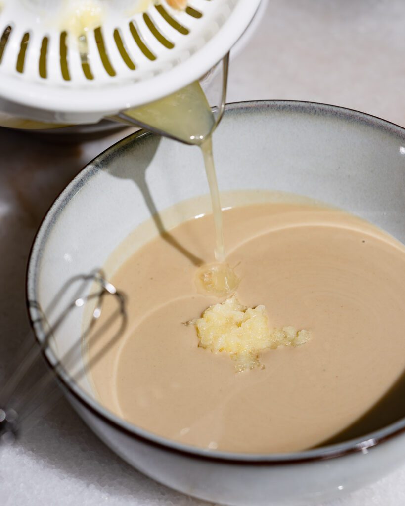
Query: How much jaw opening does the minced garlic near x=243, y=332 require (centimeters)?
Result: Around 3 cm, I'd say.
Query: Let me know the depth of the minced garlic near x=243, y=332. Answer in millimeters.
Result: 515 mm or so.
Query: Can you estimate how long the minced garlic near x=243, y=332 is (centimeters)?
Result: I make the minced garlic near x=243, y=332 about 5 cm.
